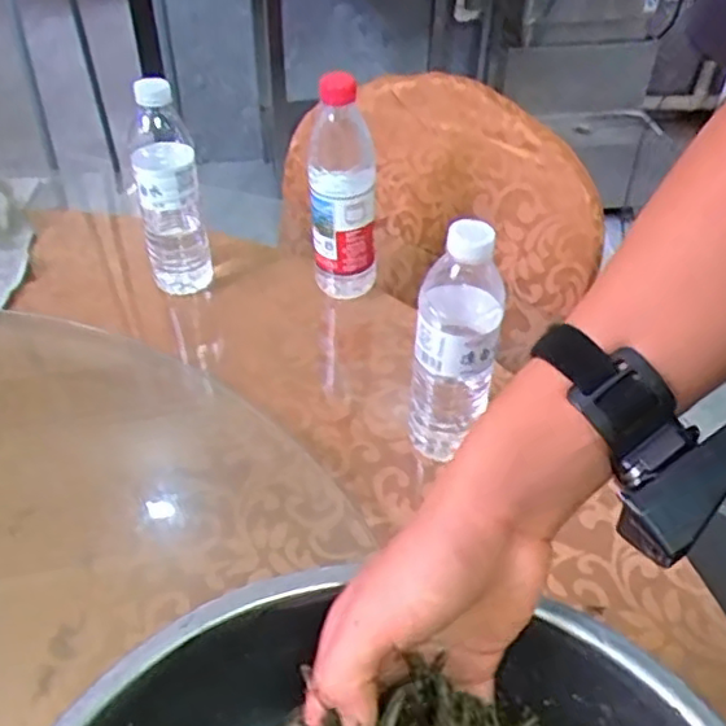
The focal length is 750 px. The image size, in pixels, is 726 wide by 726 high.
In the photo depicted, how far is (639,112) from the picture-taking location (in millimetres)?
2122

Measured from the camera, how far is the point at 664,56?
211.6 cm

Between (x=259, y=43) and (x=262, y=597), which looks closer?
(x=262, y=597)

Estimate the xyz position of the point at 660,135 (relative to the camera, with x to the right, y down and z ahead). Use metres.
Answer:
(0.880, -0.673, 2.222)

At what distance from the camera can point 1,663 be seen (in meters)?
0.511

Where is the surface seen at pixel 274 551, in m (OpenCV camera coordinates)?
(-0.067, 0.143, 0.570)

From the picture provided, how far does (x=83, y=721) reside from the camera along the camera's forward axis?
334mm

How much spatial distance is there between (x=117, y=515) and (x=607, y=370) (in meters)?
0.427

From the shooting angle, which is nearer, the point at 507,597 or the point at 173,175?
the point at 507,597

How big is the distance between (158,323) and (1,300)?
0.534 feet

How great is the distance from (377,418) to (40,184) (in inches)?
23.81

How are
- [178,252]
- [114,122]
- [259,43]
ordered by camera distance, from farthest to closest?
[114,122] > [259,43] > [178,252]

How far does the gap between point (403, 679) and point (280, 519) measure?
0.847 feet

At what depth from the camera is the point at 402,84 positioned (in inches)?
31.20

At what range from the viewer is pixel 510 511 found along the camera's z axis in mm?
325

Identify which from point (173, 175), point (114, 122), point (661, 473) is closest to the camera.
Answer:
point (661, 473)

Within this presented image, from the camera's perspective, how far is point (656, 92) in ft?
7.092

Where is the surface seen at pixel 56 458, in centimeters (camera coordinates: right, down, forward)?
(-26.2, 8.1, 64.1)

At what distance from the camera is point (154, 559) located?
1.875 ft

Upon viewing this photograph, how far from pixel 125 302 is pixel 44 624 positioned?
0.402 metres

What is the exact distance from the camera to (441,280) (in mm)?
566

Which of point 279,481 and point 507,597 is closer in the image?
point 507,597

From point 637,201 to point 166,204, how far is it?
1.711 meters
